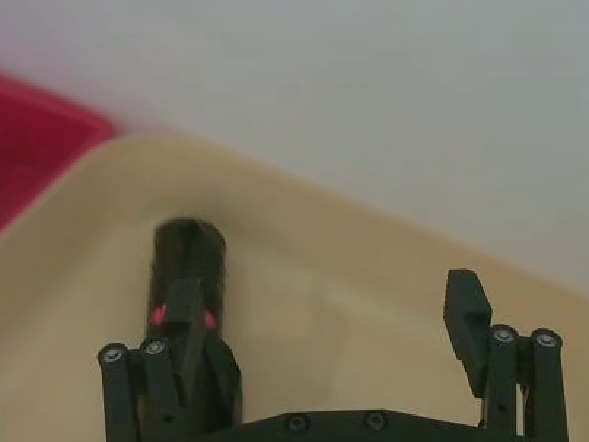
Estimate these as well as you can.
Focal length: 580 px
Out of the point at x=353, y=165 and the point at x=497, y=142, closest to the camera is the point at x=497, y=142.
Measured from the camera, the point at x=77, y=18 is 367mm away.
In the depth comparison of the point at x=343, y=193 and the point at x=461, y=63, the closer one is the point at x=461, y=63.
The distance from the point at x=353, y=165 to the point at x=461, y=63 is 98mm.
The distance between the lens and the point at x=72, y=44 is 382mm.
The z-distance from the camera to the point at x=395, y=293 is 388mm.
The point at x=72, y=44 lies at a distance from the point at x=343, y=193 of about 209mm.
